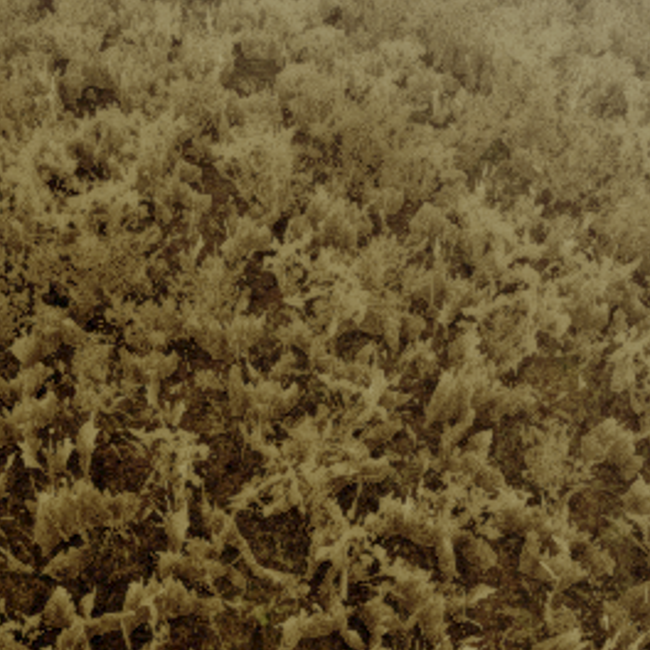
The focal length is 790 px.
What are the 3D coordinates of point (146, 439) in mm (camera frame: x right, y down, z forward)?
(-881, 522, 3962)

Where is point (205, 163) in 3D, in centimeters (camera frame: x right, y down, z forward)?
(-86, -117, 549)

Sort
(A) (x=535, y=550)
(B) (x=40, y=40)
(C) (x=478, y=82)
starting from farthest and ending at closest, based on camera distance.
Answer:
(C) (x=478, y=82) > (B) (x=40, y=40) > (A) (x=535, y=550)

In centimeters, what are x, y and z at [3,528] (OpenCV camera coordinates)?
(-156, 94, 396)

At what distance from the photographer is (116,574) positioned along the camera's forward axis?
154 inches

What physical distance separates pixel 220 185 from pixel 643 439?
2.97 metres

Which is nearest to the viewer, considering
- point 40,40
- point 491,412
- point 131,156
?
point 491,412

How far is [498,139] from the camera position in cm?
600

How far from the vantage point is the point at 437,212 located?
17.1 ft

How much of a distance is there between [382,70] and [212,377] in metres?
3.11

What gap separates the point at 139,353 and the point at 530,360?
7.45 feet

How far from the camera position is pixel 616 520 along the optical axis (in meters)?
4.41

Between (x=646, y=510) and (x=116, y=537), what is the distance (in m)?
2.59

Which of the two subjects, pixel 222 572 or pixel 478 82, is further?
pixel 478 82

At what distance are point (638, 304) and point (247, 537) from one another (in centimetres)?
266

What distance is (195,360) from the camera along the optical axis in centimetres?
459

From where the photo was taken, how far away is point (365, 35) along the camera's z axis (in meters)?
6.31

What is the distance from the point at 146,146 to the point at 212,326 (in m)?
1.49

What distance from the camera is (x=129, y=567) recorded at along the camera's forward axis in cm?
394

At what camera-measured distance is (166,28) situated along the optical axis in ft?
18.3

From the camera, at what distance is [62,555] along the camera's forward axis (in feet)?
11.8

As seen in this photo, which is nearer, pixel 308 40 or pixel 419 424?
pixel 419 424

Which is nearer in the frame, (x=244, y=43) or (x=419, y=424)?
(x=419, y=424)
